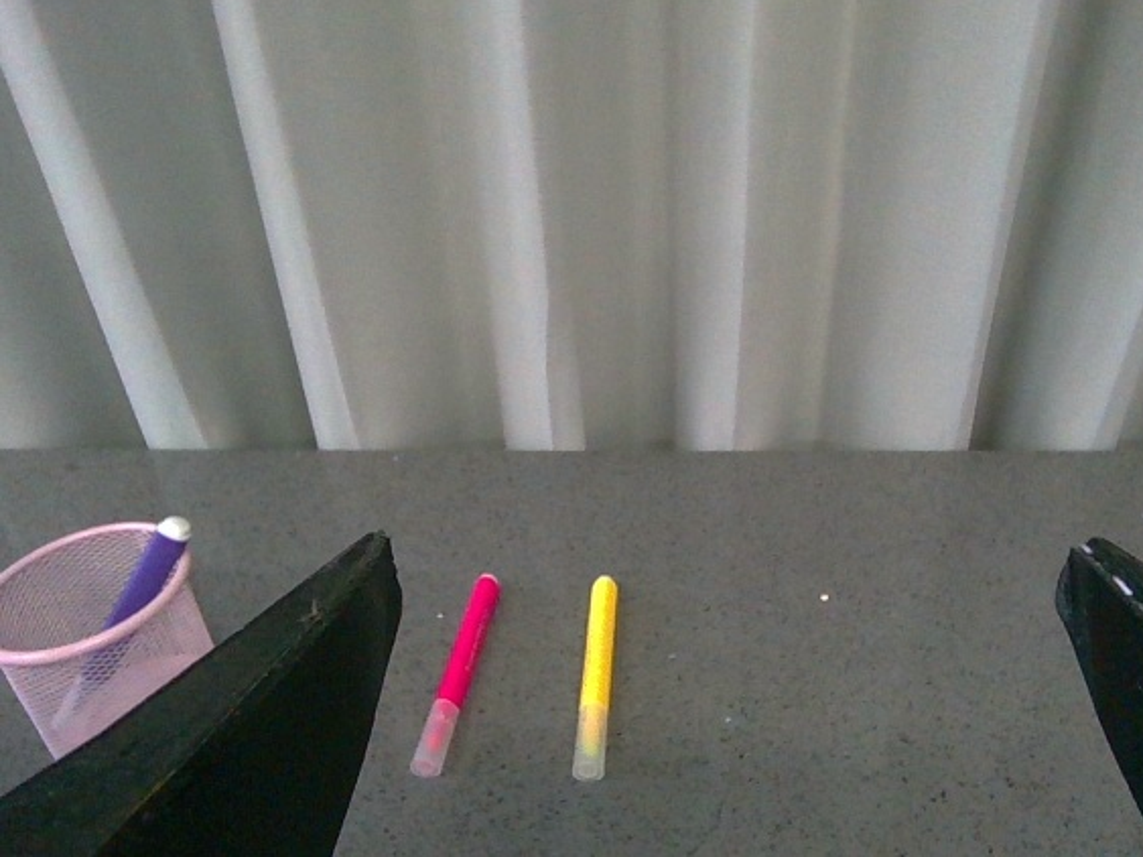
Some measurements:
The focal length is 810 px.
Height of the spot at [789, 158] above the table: 9.1 in
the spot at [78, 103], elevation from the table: 10.9 in
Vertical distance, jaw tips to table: 11.3 in
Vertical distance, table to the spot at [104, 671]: 3.0 in
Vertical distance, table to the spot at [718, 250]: 6.7 in
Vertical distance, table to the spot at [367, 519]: 0.0 in
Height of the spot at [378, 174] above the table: 8.6 in
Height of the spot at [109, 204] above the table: 8.3 in
